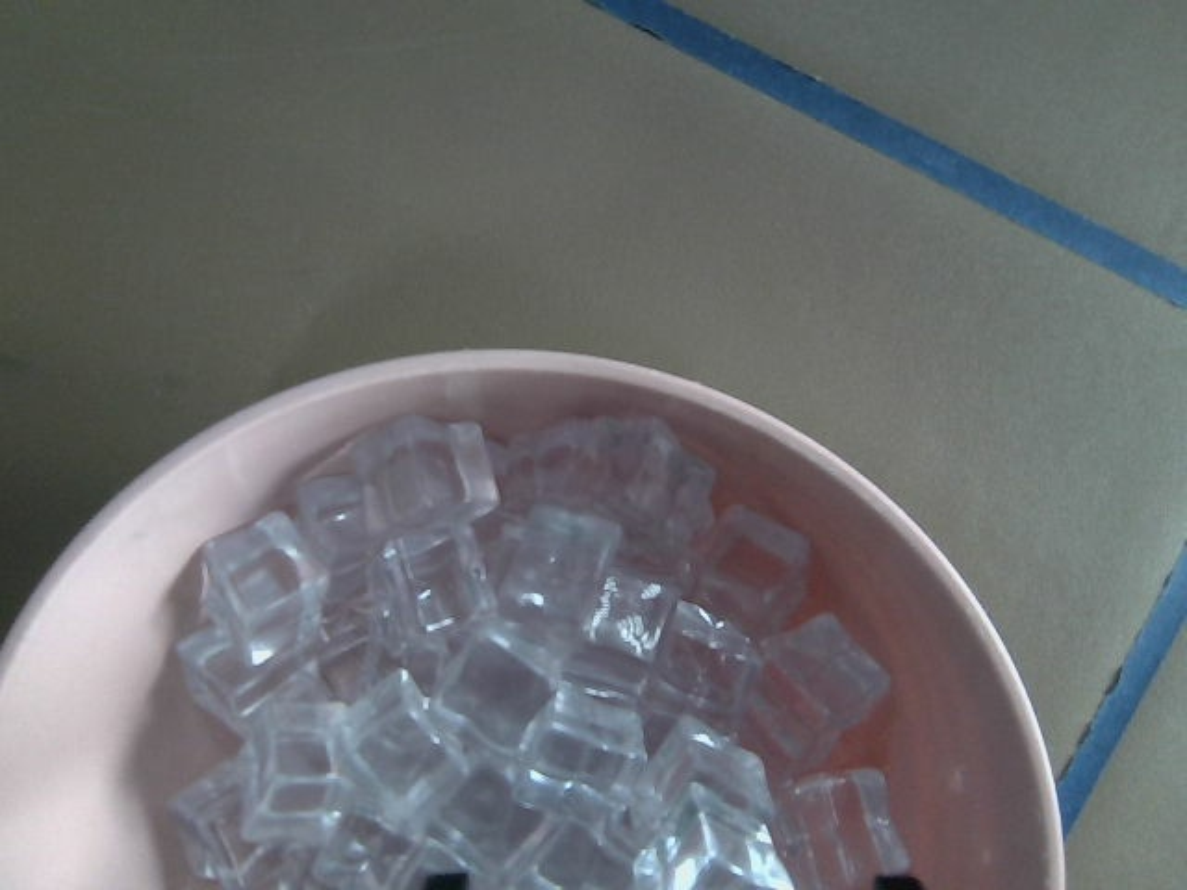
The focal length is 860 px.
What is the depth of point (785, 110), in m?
0.246
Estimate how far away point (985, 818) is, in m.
0.170
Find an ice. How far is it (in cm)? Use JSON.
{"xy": [752, 566], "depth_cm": 20.1}
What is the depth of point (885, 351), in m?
0.248
